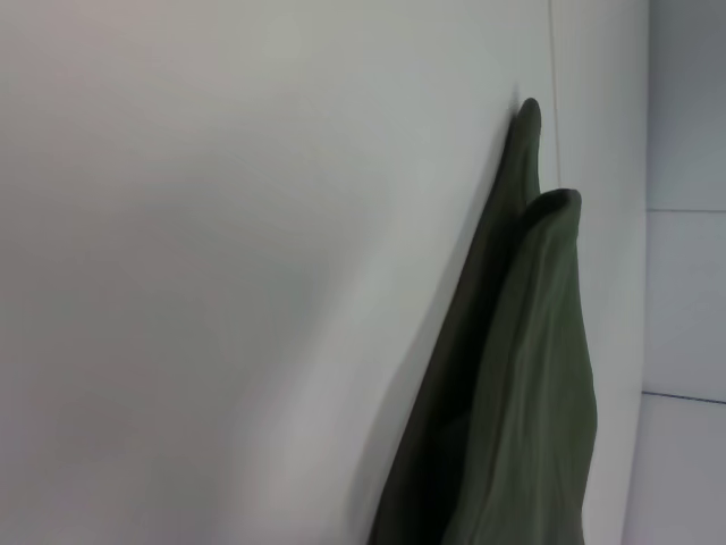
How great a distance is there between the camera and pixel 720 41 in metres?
0.857

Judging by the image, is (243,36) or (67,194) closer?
(67,194)

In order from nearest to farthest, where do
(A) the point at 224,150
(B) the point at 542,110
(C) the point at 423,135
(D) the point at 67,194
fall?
(D) the point at 67,194, (A) the point at 224,150, (C) the point at 423,135, (B) the point at 542,110

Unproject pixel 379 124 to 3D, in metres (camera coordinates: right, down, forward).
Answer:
(0.007, -0.041, 0.187)

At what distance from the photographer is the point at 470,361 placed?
0.820 feet

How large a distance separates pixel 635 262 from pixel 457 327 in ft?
2.515

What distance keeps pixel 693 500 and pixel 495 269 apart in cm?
101.0

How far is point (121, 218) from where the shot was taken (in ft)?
0.346

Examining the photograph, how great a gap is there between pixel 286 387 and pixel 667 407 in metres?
1.238

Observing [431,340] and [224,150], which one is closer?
[224,150]

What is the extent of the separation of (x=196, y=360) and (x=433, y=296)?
0.124m

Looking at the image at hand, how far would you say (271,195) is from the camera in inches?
5.58

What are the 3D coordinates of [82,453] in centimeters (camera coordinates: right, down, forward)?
(-3.9, 2.6, 10.1)

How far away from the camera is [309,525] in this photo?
0.162 metres

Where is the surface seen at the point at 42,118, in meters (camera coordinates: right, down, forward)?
(-0.042, -0.021, 0.093)

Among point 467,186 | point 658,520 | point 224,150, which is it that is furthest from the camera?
point 658,520

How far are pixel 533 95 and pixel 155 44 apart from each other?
10.72 inches

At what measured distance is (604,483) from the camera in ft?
2.551

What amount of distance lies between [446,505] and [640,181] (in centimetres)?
79.1

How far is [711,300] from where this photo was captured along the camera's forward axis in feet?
3.589

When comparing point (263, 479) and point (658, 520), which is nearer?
point (263, 479)

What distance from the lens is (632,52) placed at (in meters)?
0.718

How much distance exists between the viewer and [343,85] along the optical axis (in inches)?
6.56
